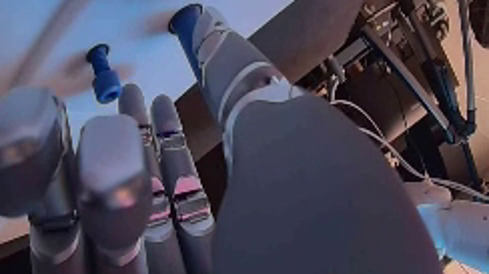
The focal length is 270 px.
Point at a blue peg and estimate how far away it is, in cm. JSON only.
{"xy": [103, 71], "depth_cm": 11.7}
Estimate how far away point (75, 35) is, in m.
0.10
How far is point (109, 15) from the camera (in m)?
0.11
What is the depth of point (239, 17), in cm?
19.5
